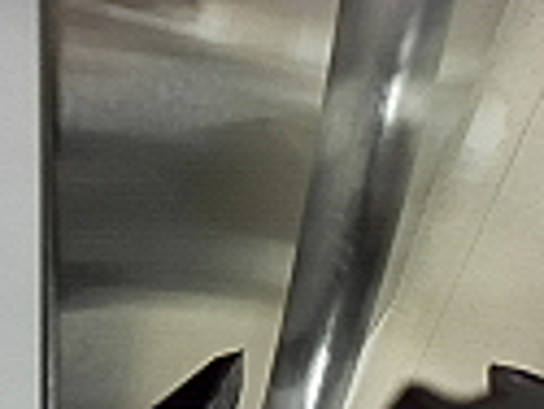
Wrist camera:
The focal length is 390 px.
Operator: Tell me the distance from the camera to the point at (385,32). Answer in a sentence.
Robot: That's 127 mm.
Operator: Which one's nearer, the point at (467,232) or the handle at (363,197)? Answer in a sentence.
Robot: The handle at (363,197) is in front.
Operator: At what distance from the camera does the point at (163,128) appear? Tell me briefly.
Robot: Maybe 153 mm.
